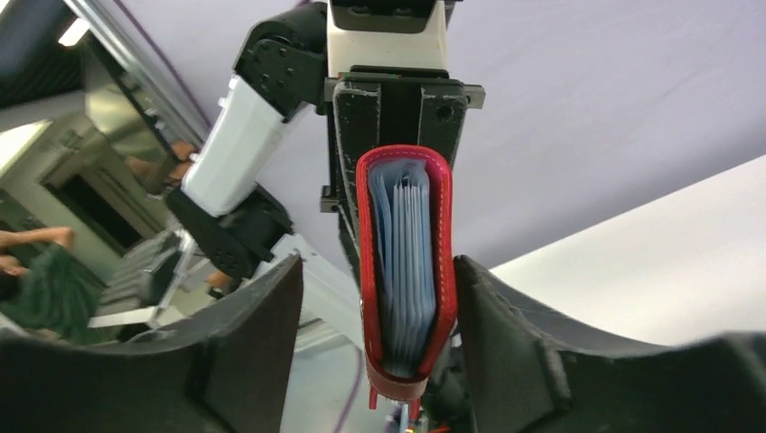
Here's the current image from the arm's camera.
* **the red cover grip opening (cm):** 2.8
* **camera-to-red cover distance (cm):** 13.0
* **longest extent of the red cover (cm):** 9.1
